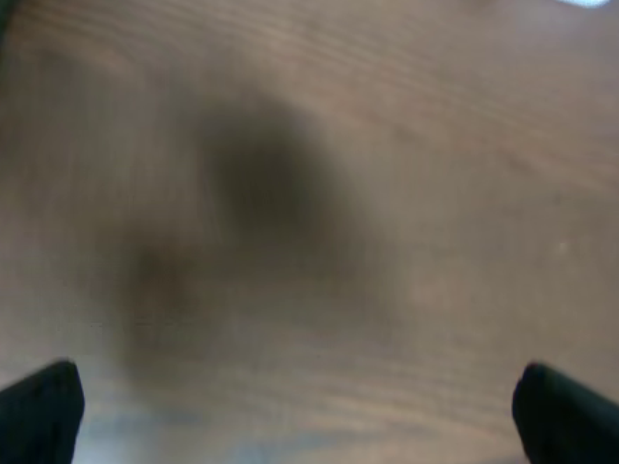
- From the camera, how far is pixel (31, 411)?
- 3.2 inches.
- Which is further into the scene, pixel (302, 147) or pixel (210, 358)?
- Pixel (302, 147).
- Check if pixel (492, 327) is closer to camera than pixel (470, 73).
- Yes.
